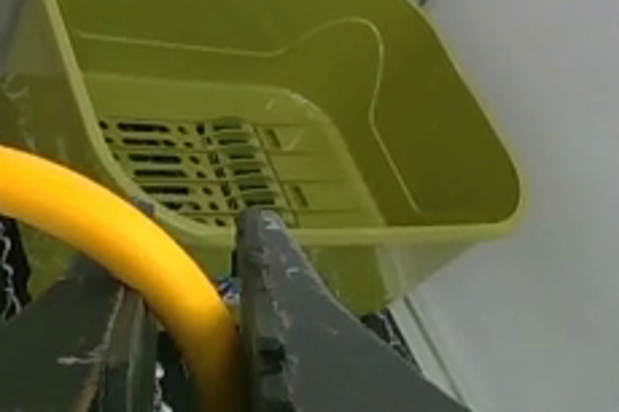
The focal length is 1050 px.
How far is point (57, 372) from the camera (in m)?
0.088
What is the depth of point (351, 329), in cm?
9.9
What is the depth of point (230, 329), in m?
0.113
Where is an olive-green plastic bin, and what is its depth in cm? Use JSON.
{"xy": [208, 76], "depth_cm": 93.5}
